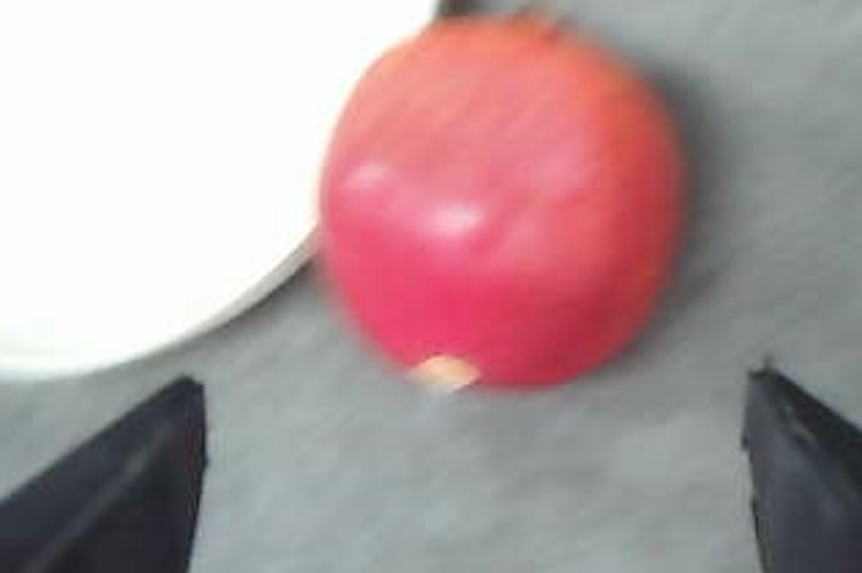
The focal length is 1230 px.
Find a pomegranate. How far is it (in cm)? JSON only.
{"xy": [503, 203], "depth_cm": 23.3}
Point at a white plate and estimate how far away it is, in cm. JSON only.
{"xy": [132, 53], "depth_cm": 39.6}
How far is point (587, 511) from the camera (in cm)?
26.6
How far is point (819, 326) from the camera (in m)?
0.264
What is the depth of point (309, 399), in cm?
30.8
